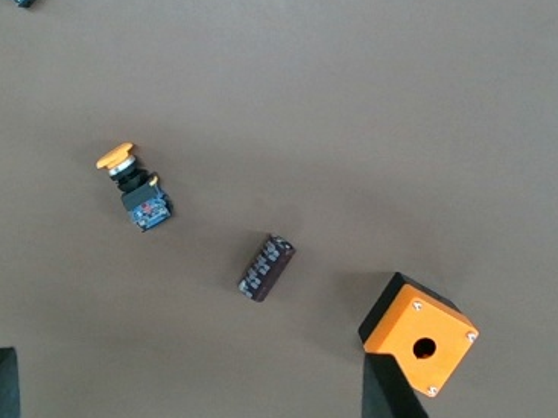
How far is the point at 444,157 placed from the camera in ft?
1.908

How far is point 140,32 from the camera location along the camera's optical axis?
1.730ft

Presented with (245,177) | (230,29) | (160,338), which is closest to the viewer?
(230,29)

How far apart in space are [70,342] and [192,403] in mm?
143

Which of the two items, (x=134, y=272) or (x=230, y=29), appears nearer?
(x=230, y=29)

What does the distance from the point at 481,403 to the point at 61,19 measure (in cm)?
57.9

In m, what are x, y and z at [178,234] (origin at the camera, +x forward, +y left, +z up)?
(0.584, 0.100, -0.025)

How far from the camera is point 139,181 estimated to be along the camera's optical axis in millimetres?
544

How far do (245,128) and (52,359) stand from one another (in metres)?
0.315

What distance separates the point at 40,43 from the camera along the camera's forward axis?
1.716ft

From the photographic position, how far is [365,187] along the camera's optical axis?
584mm

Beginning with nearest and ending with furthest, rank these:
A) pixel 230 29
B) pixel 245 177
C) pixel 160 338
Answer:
pixel 230 29, pixel 245 177, pixel 160 338

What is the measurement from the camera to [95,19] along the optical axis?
1.709 feet

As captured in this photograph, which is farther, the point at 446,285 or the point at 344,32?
the point at 446,285

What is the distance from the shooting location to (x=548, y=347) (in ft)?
2.115

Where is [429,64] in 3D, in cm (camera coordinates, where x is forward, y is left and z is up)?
(55.5, -14.1, 13.7)

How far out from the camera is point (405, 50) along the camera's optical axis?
550 millimetres

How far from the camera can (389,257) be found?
1.989 feet

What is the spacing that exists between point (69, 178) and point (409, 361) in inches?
14.39

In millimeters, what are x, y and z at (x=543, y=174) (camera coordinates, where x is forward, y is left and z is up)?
(593, -258, 36)

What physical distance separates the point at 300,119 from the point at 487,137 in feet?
0.597

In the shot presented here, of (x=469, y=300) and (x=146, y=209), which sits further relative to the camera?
(x=469, y=300)

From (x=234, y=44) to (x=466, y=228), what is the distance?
0.291m
